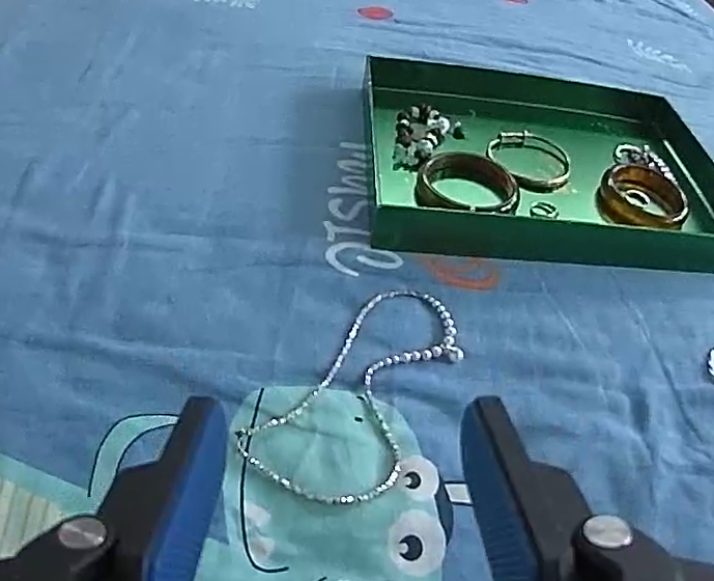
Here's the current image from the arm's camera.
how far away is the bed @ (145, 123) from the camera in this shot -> 48.0 cm
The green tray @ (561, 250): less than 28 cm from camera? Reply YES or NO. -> NO
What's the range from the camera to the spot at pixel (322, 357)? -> 34.1 cm
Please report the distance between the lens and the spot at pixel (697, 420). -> 32.8 cm
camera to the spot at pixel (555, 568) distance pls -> 7.7 cm
